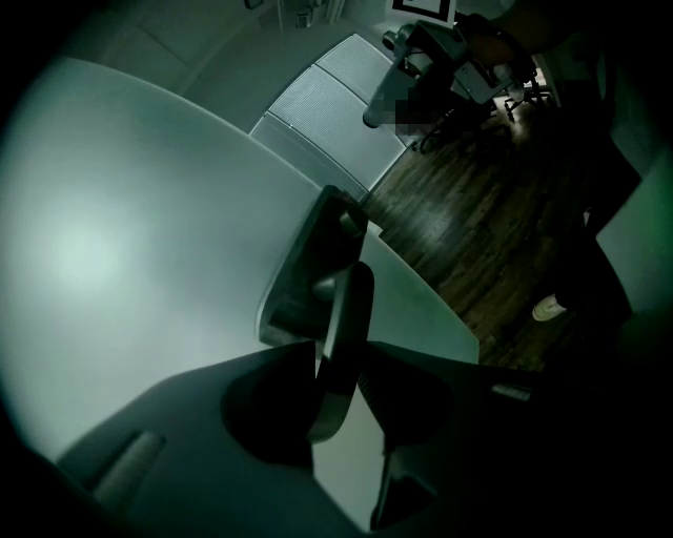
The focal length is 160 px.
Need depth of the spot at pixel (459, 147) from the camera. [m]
about 1.28 m

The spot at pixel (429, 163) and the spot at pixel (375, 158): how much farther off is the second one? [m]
about 0.66 m

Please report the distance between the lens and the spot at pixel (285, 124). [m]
about 1.81 m

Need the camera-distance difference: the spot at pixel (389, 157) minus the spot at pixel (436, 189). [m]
about 0.94 m

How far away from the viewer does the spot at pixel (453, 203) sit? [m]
about 1.13 m

